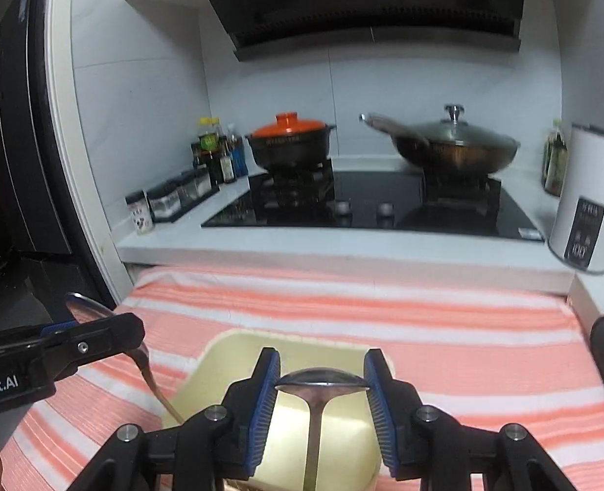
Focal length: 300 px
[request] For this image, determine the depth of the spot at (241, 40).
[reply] I'd say 0.795 m.
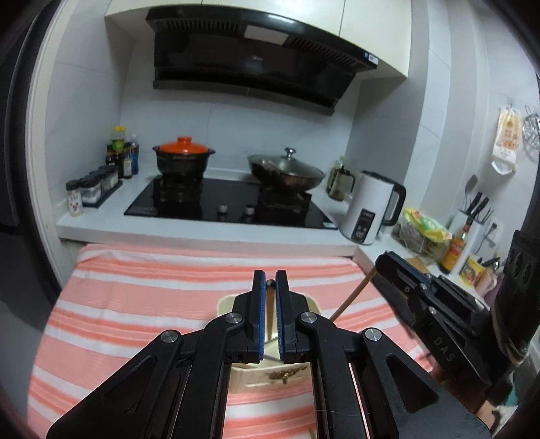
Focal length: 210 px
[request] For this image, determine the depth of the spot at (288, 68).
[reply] I'd say 0.702 m.
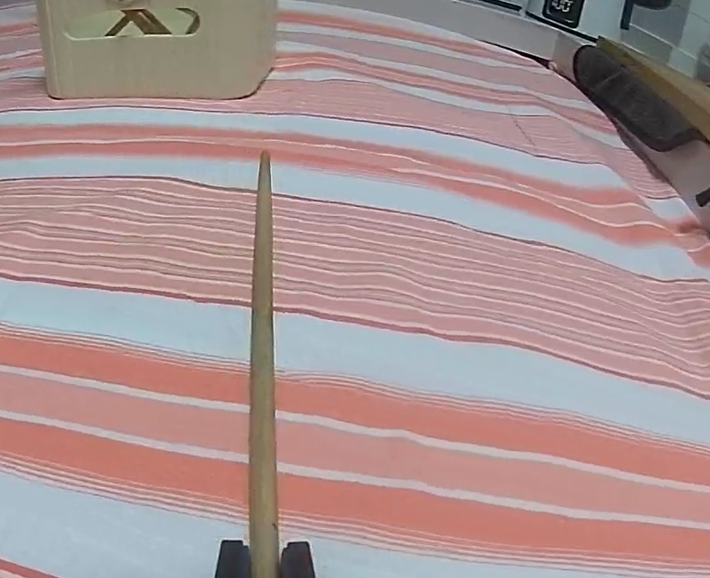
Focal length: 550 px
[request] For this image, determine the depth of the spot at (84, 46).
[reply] I'd say 0.318 m.
